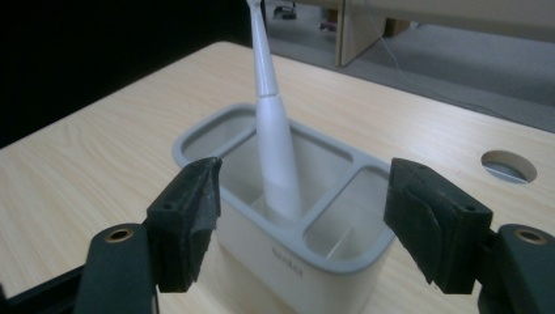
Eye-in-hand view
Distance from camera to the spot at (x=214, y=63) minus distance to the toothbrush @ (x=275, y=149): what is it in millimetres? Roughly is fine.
332
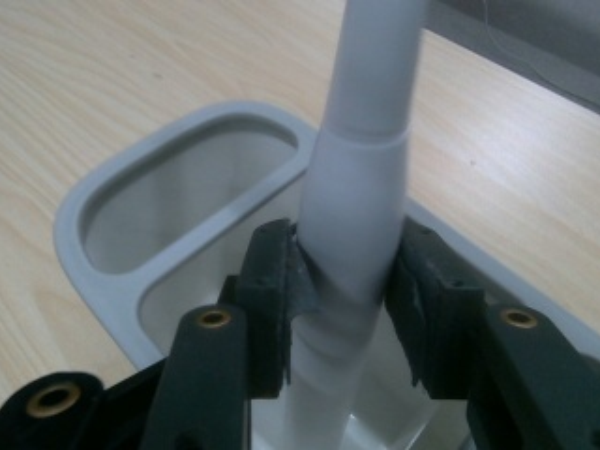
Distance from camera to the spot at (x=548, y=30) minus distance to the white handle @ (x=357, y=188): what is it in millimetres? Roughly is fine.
1420
